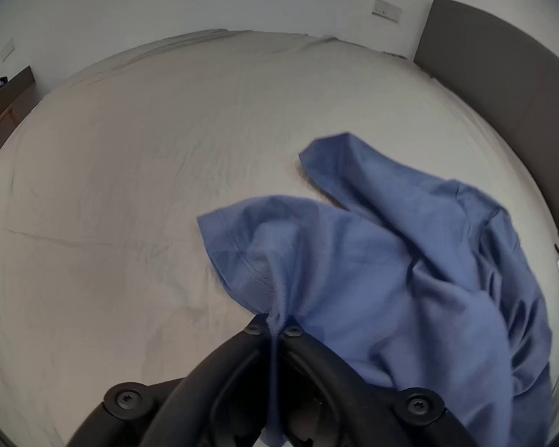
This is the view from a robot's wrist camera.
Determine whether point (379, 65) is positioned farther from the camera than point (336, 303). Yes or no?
yes
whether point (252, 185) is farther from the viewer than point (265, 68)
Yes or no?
no
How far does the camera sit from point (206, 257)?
142 mm
